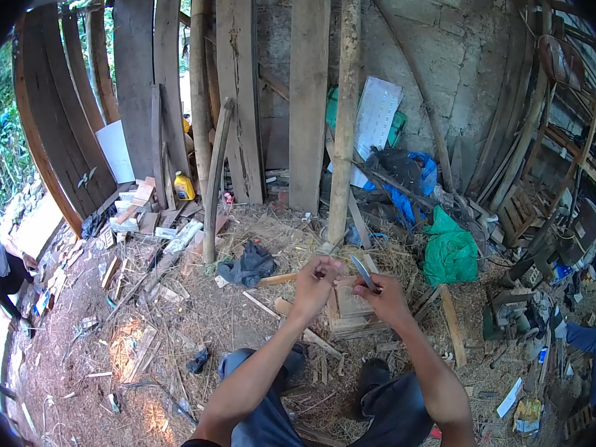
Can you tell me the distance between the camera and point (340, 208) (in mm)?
1004

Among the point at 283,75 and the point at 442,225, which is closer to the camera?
the point at 442,225

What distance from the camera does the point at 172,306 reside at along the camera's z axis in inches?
34.94

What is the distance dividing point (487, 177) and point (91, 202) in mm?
3019

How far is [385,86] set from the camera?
111.2 cm

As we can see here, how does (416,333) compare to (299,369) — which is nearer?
(416,333)

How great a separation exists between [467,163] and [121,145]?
2.58 metres

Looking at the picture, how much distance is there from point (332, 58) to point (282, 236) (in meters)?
1.07

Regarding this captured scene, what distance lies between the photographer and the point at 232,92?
3.151 feet

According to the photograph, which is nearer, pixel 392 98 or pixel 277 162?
pixel 392 98

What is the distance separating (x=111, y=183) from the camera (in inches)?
55.54

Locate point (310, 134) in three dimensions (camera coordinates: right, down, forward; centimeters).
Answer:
(5.9, -42.3, 104.0)

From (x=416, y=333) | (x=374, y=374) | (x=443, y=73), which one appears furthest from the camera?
(x=443, y=73)

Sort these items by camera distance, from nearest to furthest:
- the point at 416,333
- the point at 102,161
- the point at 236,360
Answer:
1. the point at 416,333
2. the point at 236,360
3. the point at 102,161

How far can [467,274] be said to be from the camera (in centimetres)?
84.0

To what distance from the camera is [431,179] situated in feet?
3.92

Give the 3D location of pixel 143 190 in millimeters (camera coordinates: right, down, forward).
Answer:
(-948, -209, 1171)

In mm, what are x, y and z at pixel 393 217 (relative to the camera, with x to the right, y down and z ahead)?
(490, -31, 1112)

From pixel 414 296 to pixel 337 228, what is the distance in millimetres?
467

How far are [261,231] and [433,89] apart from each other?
4.472ft

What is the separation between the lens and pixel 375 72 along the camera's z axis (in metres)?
1.08

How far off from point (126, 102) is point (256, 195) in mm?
1170

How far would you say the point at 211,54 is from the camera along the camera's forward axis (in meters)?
1.06
